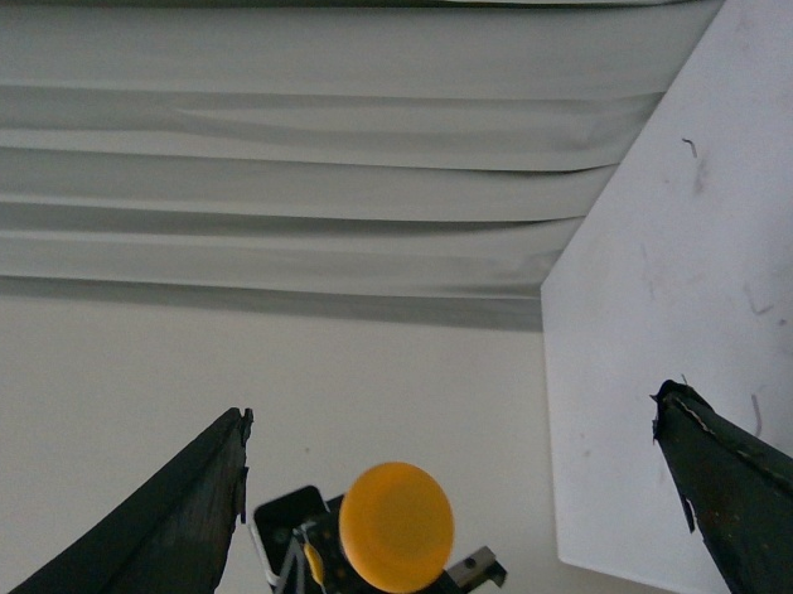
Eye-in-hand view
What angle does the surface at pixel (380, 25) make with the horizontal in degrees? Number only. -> 87
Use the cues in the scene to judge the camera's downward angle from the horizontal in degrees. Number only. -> 1
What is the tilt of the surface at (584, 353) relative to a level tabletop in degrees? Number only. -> 0
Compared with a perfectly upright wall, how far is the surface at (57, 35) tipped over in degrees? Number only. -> 2
